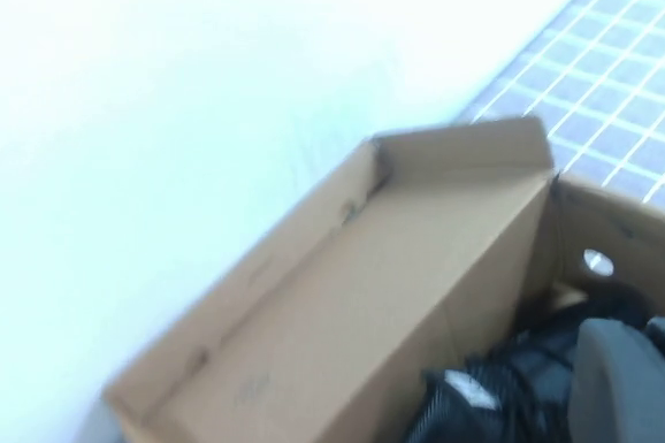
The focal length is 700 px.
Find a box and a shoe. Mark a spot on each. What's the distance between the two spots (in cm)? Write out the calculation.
Box: at (368, 285), depth: about 51.5 cm
Shoe: at (483, 421), depth: about 42.3 cm
Offset in the image plane: about 10.1 cm
Depth offset = 51.5 - 42.3 = 9.2 cm
Straight-line distance = sqrt(offset in the image plane^2 + depth offset^2) = sqrt(10.1^2 + 9.2^2) = 13.7 cm
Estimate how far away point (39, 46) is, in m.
0.410
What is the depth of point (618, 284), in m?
0.541
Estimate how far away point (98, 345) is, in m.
0.540
